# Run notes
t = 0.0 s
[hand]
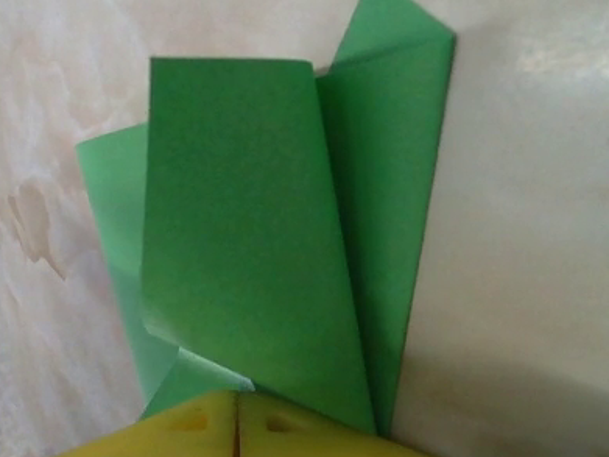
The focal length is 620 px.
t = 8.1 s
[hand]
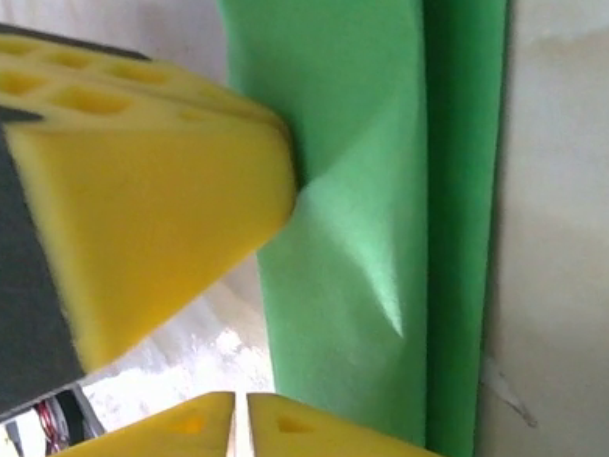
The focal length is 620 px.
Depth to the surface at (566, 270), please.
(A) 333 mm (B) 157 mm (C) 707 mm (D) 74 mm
(D) 74 mm

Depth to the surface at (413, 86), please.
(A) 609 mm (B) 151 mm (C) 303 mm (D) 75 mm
(D) 75 mm

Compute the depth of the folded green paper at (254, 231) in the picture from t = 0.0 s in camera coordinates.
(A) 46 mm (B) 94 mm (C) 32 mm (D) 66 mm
(D) 66 mm

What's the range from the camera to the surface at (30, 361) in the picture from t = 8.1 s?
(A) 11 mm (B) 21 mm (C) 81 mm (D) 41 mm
(C) 81 mm

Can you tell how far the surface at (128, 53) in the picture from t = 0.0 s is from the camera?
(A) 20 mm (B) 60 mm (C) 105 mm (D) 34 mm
(C) 105 mm

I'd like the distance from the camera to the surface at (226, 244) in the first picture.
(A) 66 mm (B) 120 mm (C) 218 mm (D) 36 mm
(A) 66 mm

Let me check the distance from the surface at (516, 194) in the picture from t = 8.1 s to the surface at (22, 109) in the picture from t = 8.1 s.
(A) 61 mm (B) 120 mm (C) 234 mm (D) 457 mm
(A) 61 mm

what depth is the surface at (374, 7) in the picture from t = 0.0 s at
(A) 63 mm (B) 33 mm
(A) 63 mm

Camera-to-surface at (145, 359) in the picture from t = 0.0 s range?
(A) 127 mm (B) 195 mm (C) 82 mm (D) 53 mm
(A) 127 mm

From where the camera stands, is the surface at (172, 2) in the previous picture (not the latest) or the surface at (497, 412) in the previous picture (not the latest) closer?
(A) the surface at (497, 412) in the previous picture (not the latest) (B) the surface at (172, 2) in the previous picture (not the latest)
(A) the surface at (497, 412) in the previous picture (not the latest)

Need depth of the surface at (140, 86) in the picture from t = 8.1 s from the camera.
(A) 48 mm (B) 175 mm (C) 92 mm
(C) 92 mm

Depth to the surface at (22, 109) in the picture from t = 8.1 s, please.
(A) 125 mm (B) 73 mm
(B) 73 mm

